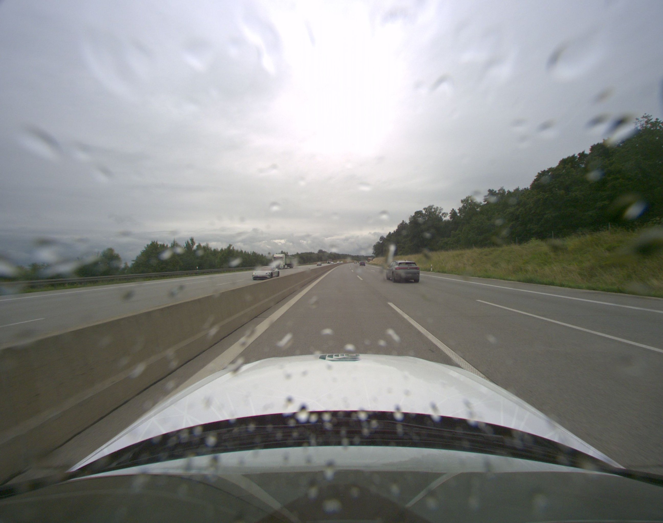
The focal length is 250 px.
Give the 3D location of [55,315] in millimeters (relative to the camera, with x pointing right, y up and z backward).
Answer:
(-10211, -1979, -9023)

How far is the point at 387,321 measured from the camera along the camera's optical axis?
6.16 m

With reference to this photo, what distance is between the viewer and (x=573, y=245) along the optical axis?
20398mm

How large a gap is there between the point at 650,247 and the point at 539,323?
16570 mm

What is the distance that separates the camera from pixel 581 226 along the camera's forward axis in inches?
1147

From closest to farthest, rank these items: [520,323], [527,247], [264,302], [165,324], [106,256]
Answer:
[165,324], [520,323], [264,302], [527,247], [106,256]

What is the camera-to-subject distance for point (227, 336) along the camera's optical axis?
503 centimetres

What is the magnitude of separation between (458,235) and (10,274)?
96319 millimetres

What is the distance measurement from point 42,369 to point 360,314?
6.00 metres

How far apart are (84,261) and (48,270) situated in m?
8.50

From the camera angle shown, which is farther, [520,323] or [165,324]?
[520,323]

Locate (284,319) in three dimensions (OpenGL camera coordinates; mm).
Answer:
(-1364, -1554, -6507)

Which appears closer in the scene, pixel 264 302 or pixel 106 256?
pixel 264 302

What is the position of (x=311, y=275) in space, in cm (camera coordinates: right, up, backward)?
(-207, -125, -2051)

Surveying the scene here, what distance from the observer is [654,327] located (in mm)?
5427

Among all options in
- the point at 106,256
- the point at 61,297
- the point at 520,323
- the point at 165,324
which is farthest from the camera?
the point at 106,256

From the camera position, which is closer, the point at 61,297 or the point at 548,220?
the point at 61,297

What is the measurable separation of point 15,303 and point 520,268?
34.5m

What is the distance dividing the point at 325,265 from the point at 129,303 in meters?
29.8

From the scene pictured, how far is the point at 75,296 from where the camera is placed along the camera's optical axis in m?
14.2

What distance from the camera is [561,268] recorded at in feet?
62.7

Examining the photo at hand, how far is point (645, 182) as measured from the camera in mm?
31166

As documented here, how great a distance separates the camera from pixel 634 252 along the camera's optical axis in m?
15.3
